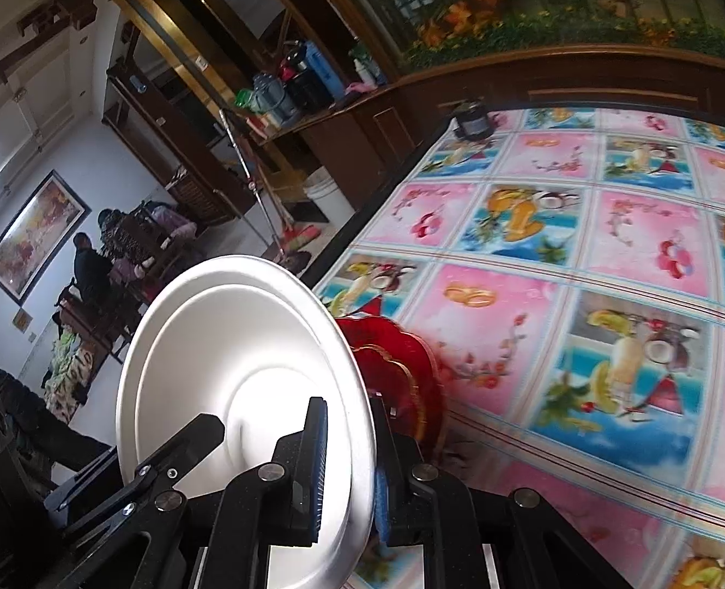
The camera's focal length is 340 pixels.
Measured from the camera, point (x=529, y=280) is 27.3 cm away.
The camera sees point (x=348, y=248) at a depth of 45.9 cm.
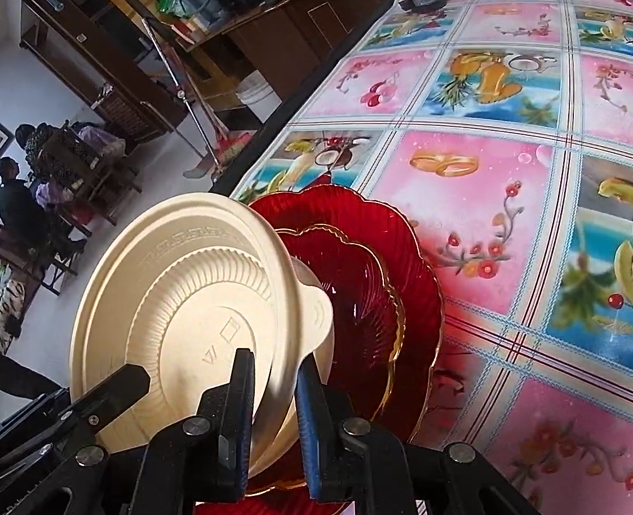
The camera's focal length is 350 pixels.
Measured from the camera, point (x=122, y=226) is 260.6 cm away.
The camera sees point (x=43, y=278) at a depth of 279.5 cm.
